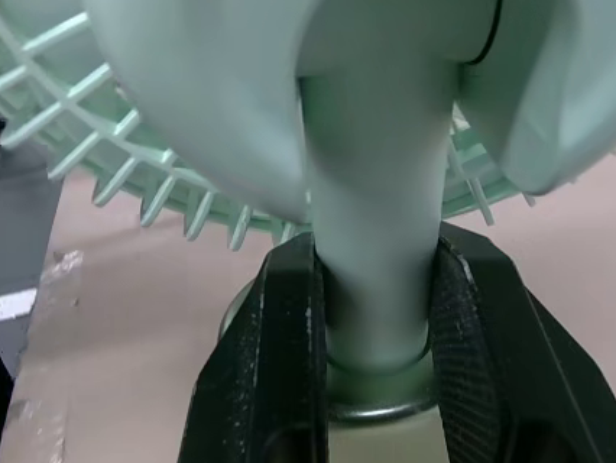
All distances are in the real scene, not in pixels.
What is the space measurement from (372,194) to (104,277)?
0.960 feet

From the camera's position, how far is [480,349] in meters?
0.064

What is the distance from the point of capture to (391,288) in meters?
0.082

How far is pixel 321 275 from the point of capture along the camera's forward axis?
0.082 meters

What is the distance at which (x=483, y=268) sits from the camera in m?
0.073

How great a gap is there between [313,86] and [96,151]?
0.042 m

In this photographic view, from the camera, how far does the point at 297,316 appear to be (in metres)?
0.068

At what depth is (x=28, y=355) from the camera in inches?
11.54

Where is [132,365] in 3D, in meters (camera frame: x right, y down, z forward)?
(-0.086, 0.065, 0.280)

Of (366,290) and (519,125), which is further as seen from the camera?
(366,290)

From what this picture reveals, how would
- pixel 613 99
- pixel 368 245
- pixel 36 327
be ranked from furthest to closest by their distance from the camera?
pixel 36 327 → pixel 368 245 → pixel 613 99

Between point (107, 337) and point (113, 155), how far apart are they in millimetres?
232

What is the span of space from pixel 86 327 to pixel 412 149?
0.278 m

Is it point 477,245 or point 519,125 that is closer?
point 519,125

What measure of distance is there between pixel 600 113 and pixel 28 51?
7.2cm

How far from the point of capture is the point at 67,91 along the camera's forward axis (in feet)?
0.258

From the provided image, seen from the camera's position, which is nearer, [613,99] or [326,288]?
[613,99]

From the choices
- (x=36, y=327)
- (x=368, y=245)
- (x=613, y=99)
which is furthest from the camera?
(x=36, y=327)

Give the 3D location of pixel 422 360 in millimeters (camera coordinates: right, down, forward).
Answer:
(19, 22, 96)

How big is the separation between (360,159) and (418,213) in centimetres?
1.3

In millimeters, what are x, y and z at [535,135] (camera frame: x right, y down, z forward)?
(24, -10, 58)

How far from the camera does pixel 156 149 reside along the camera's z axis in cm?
8.6

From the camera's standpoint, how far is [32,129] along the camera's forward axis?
0.260 ft
